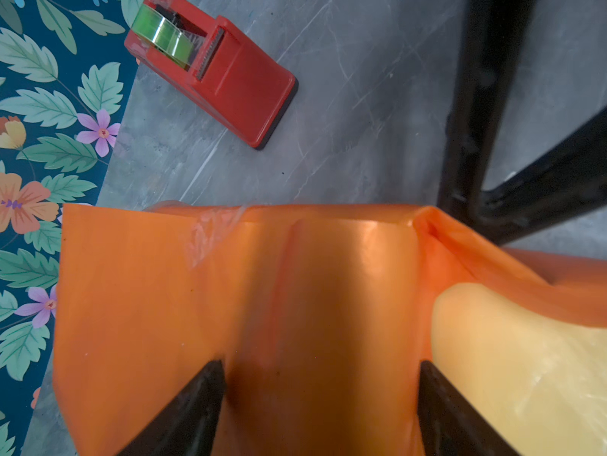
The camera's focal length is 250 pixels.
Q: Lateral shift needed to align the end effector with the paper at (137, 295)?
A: left 9.0 cm
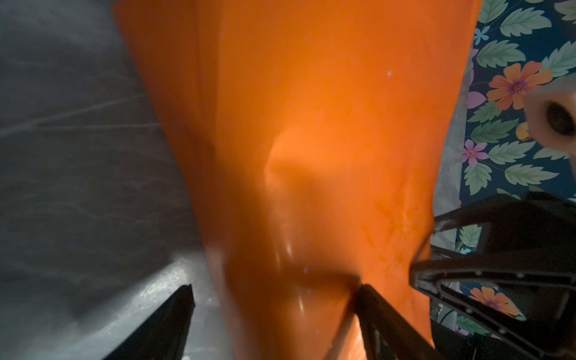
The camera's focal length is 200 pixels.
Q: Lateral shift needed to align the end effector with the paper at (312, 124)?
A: right 1.1 cm
